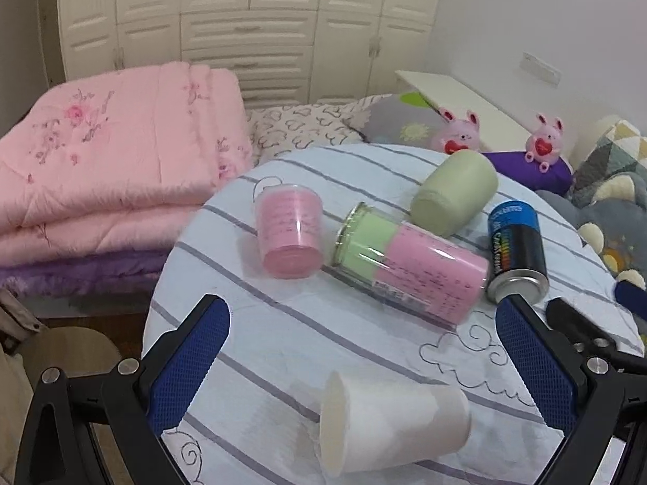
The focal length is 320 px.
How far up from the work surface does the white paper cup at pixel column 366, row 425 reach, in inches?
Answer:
2.8 inches.
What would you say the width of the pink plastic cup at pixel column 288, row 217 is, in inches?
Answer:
2.2 inches.
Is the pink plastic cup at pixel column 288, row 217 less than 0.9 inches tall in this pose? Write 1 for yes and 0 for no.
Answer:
0
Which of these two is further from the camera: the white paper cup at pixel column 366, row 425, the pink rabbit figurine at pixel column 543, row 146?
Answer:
The pink rabbit figurine.
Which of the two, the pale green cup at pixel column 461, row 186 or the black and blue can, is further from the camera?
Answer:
The pale green cup.
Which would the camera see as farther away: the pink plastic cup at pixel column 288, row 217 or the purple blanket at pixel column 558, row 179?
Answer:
The purple blanket.
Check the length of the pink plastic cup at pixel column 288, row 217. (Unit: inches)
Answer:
3.4 inches.
